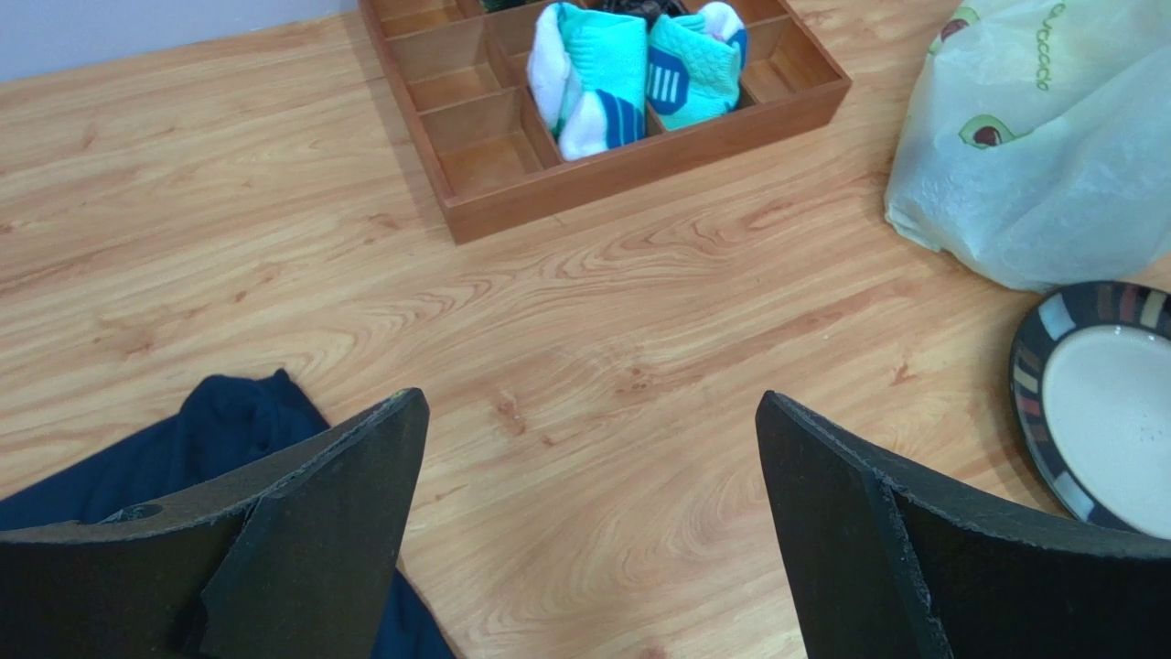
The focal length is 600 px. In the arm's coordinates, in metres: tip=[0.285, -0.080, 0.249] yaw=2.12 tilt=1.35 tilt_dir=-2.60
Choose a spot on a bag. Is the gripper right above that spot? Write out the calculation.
Bag: pixel (1030, 186)
Spot straight below the gripper: (571, 543)
Error right in the image ≈ 0.320 m
Error up in the image ≈ 0.239 m
Image right, in the arm's axes = (cos(yaw), sin(yaw)) = (cos(2.12), sin(2.12)) = (-0.522, 0.853)
Image up, in the arm's axes = (-sin(yaw), cos(yaw)) = (-0.853, -0.522)
Move = error right · image right + error up · image up = 0.320 · (-0.522, 0.853) + 0.239 · (-0.853, -0.522) = (-0.371, 0.148) m
New position = tip + move = (0.285, -0.080) + (-0.371, 0.148) = (-0.086, 0.068) m
Distance to move = √((-0.371)² + 0.148²) = 0.399 m
Lined up (within 0.02 m)? 0.399 ≥ 0.02, so no
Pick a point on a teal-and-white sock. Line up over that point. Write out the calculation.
Teal-and-white sock: pixel (697, 56)
Spot straight below the gripper: (571, 543)
Error right in the image ≈ 0.082 m
Error up in the image ≈ 0.333 m
Image right, in the arm's axes = (cos(yaw), sin(yaw)) = (cos(2.12), sin(2.12)) = (-0.522, 0.853)
Image up, in the arm's axes = (-sin(yaw), cos(yaw)) = (-0.853, -0.522)
Move = error right · image right + error up · image up = 0.082 · (-0.522, 0.853) + 0.333 · (-0.853, -0.522) = (-0.327, -0.104) m
New position = tip + move = (0.285, -0.080) + (-0.327, -0.104) = (-0.042, -0.184) m
Distance to move = √((-0.327)² + (-0.104)²) = 0.343 m
Lined up before the move (within 0.02 m)? 0.343 ≥ 0.02, so no
